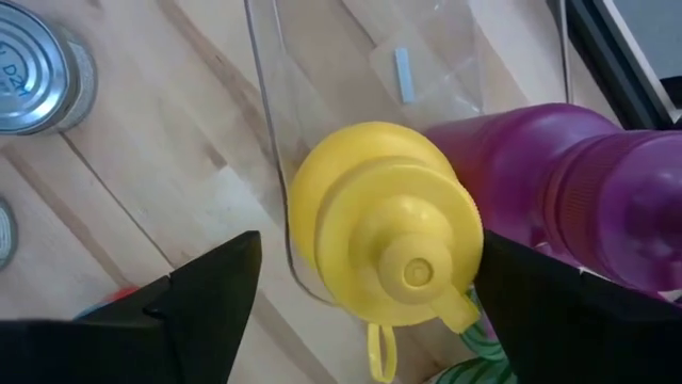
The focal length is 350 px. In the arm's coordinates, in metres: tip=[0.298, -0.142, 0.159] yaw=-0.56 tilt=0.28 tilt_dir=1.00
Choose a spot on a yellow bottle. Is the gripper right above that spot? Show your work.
Yellow bottle: pixel (387, 237)
Spot straight below the gripper: (371, 251)
Offset right in the picture ≈ 0.001 m
Offset up in the picture ≈ 0.010 m
Picture right, in the arm's axes = (cos(yaw), sin(yaw)) = (cos(-0.56), sin(-0.56)) = (0.847, -0.531)
Picture up, in the arm's axes = (-sin(yaw), cos(yaw)) = (0.531, 0.847)
Move = offset right * picture right + offset up * picture up = 0.001 * (0.847, -0.531) + 0.010 * (0.531, 0.847) = (0.006, 0.008) m
New position = tip + move = (0.298, -0.142) + (0.006, 0.008) = (0.304, -0.134) m
Length of the move = sqrt(0.006^2 + 0.008^2) = 0.010 m
Lined up (within 0.02 m)? 0.010 < 0.02, so yes
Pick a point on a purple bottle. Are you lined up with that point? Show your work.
Purple bottle: pixel (597, 192)
Spot straight below the gripper: (371, 251)
Offset right in the picture ≈ 0.067 m
Offset up in the picture ≈ 0.019 m
Picture right, in the arm's axes = (cos(yaw), sin(yaw)) = (cos(-0.56), sin(-0.56)) = (0.847, -0.531)
Picture up, in the arm's axes = (-sin(yaw), cos(yaw)) = (0.531, 0.847)
Move = offset right * picture right + offset up * picture up = 0.067 * (0.847, -0.531) + 0.019 * (0.531, 0.847) = (0.067, -0.019) m
New position = tip + move = (0.298, -0.142) + (0.067, -0.019) = (0.365, -0.161) m
Length of the move = sqrt(0.067^2 + (-0.019)^2) = 0.070 m
Lined up (within 0.02 m)? 0.070 >= 0.02, so no
